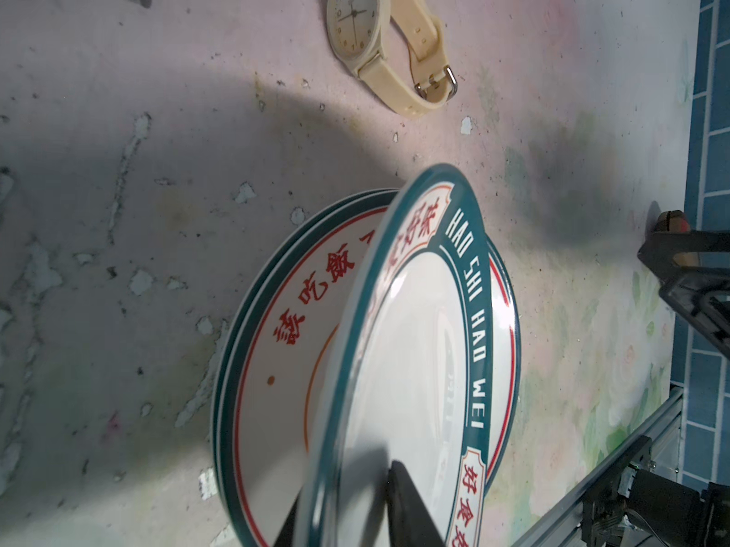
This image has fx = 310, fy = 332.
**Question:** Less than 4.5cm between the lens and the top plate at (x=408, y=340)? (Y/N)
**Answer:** N

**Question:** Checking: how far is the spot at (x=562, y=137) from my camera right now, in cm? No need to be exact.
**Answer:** Maybe 27cm.

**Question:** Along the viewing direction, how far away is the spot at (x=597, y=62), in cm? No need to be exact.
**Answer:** It's about 30cm away.

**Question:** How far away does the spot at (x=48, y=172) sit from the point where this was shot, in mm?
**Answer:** That's 91mm.

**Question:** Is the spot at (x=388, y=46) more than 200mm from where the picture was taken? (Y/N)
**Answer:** N

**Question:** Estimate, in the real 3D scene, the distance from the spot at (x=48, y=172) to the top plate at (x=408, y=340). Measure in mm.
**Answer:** Just about 122mm.

